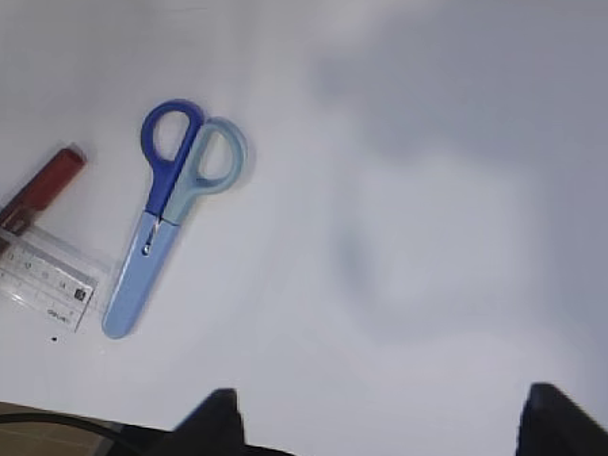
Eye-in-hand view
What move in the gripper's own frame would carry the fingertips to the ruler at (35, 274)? left: 170 mm, down: 73 mm, forward: 215 mm
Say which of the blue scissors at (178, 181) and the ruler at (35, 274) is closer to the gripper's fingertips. blue scissors
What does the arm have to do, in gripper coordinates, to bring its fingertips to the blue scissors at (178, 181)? left: 91 mm, down: 22 mm, forward: 209 mm
